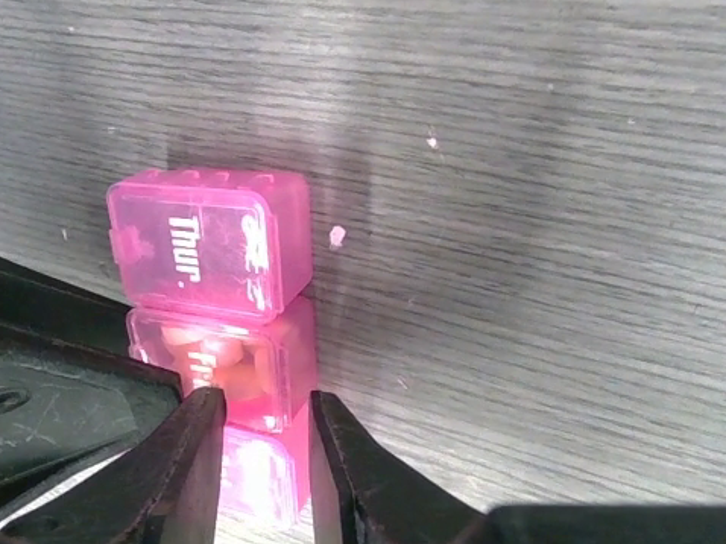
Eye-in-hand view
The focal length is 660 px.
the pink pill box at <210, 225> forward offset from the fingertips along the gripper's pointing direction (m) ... 0.014
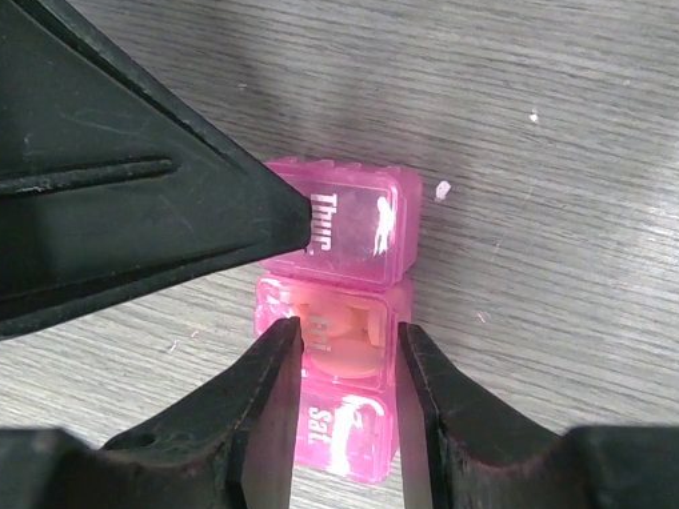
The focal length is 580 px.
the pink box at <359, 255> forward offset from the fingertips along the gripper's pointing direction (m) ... 0.006
